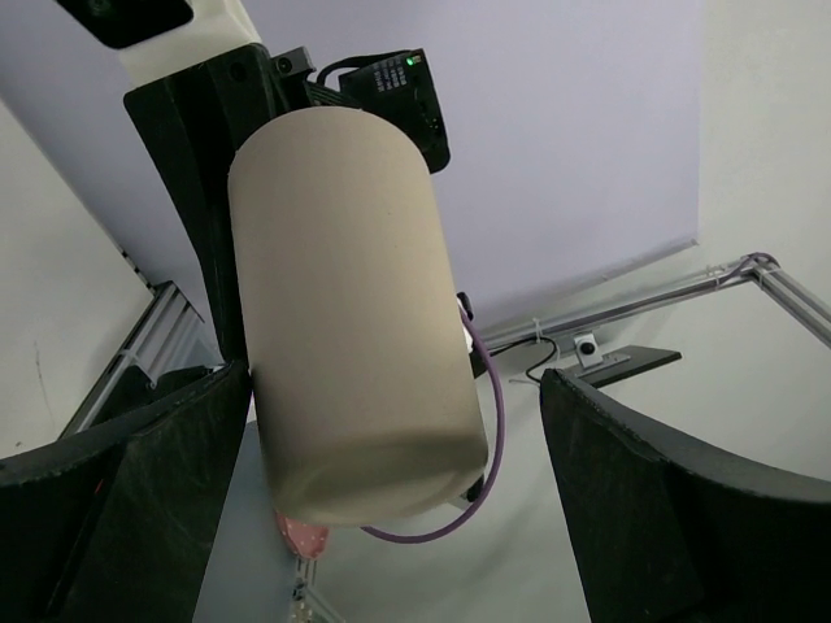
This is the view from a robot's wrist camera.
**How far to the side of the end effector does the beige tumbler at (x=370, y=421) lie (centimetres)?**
Left 0.4 centimeters

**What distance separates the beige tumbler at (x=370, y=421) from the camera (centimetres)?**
Around 11.9 centimeters

